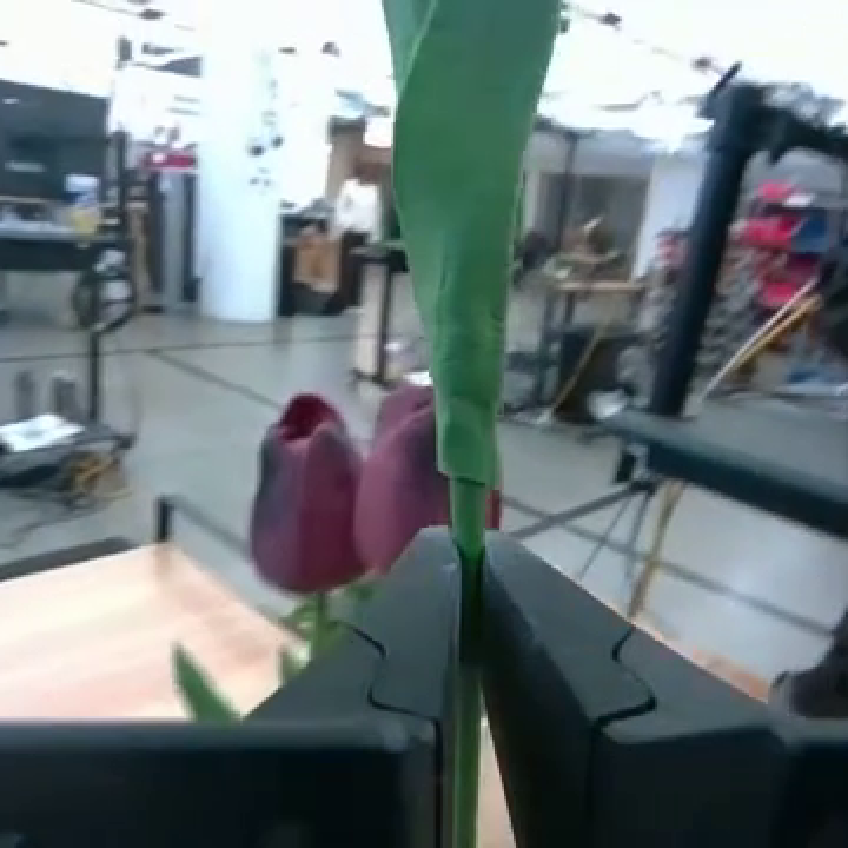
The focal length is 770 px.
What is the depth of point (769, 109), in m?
0.841
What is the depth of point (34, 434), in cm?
305.7
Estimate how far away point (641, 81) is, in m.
4.640
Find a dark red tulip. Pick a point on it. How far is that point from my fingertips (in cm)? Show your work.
Where the fingertips would meet: pixel (468, 564), depth ≈ 11.0 cm
Dark red tulip: pixel (309, 564), depth ≈ 18.0 cm
Forward = object depth − fingertip depth = 18.0 − 11.0 = 7.0 cm
Right of the fingertips ≈ -3.1 cm
Down from the fingertips ≈ 1.2 cm
Total distance = √(forward² + right² + down²) = √(7.0² + (-3.1)² + 1.2²) = 7.7 cm
